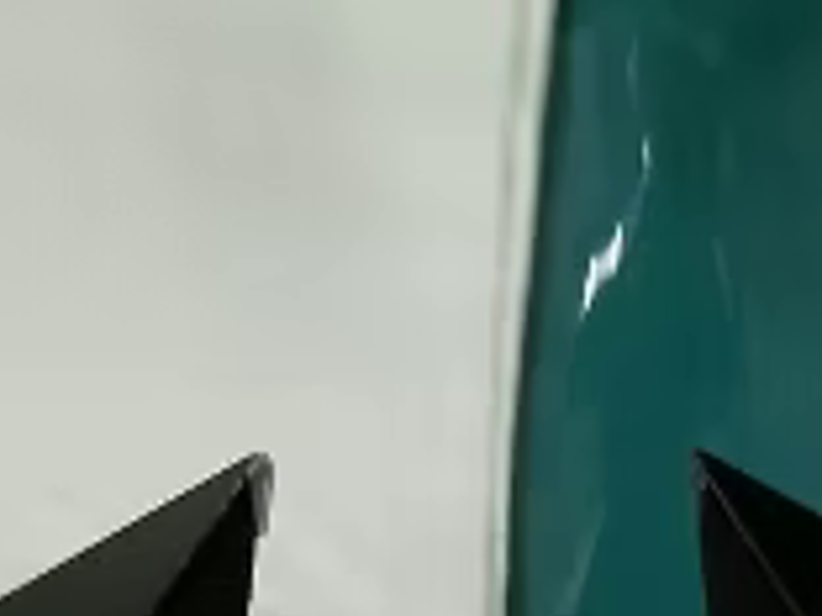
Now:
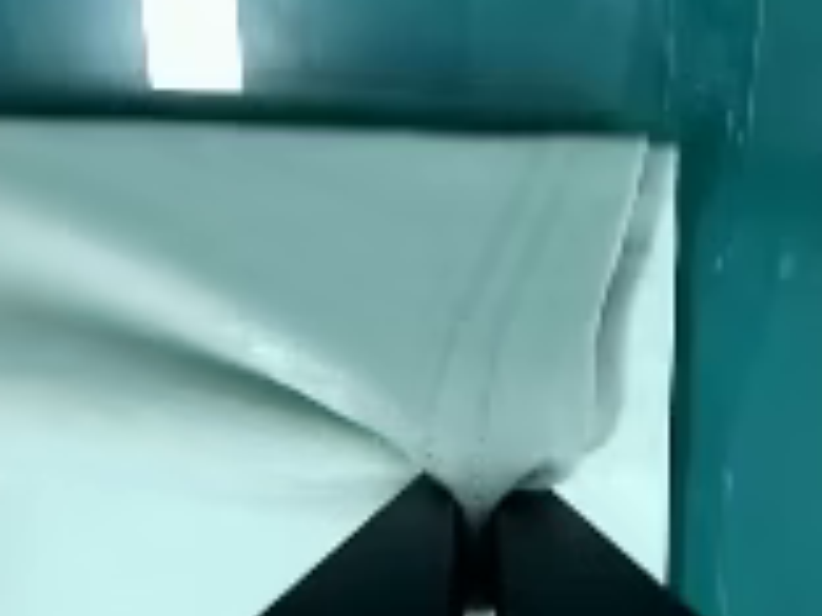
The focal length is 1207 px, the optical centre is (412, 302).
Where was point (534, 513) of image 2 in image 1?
on the gripper
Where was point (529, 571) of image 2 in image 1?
on the gripper
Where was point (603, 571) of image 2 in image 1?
on the gripper
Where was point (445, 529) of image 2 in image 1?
on the gripper
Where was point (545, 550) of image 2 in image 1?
on the gripper
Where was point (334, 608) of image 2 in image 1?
on the gripper
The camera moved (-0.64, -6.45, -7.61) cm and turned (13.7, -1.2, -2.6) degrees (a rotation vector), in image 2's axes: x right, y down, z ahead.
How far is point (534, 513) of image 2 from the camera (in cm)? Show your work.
In image 1: it moves with the camera, so can't triangulate
Estimated depth ≈ 14.2 cm
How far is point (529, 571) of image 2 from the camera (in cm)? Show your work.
In image 1: it moves with the camera, so can't triangulate
Estimated depth ≈ 12.6 cm
